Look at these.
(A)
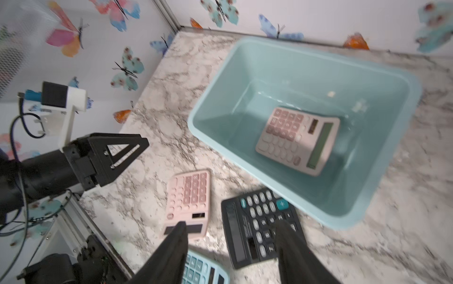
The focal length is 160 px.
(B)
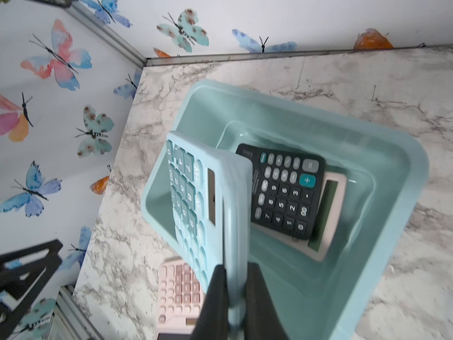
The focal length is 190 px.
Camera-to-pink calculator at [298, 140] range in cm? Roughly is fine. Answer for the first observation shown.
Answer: 34
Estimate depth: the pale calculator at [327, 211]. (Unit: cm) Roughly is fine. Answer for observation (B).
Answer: 25
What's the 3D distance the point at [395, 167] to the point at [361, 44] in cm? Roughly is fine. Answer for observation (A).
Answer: 27
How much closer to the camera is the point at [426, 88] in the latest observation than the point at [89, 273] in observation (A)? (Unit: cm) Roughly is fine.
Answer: 12
